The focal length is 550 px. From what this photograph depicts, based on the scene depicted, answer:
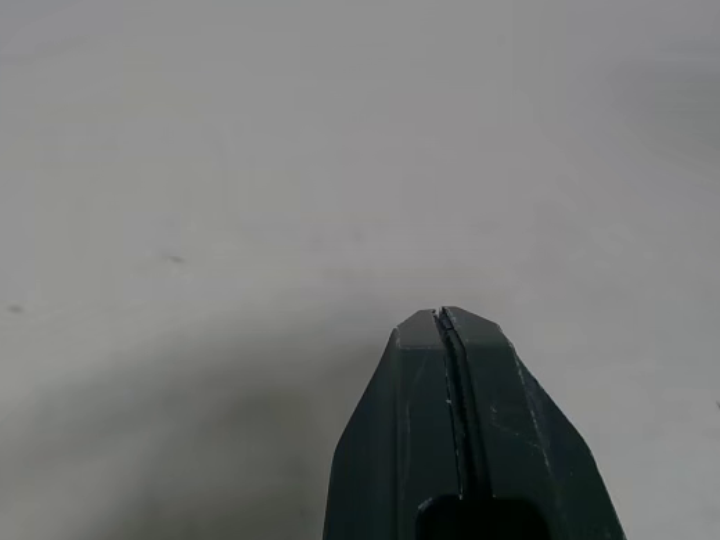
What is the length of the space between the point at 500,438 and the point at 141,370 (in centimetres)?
10.1

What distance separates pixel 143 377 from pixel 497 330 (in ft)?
0.296

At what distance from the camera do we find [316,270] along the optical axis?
0.156 m

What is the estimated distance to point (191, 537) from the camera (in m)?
0.100

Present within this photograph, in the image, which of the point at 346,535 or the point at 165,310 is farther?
the point at 165,310

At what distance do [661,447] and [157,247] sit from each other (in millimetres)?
146

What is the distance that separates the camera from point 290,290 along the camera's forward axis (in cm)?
15.1

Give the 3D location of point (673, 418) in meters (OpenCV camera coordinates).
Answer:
(0.071, 0.034, 0.118)

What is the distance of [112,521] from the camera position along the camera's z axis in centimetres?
10.6

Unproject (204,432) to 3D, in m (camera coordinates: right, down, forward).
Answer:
(-0.033, 0.035, 0.118)

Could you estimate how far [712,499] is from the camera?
106 mm

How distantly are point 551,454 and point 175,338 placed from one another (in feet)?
0.348

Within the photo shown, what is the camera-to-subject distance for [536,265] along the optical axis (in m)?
0.150

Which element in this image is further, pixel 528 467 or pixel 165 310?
pixel 165 310

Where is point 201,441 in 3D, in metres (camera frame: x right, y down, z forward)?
(-0.033, 0.036, 0.116)

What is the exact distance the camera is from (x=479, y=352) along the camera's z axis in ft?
0.240

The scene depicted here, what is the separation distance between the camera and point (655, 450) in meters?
0.113

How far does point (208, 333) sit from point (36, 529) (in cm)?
5.4

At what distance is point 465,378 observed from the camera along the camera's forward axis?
0.227ft
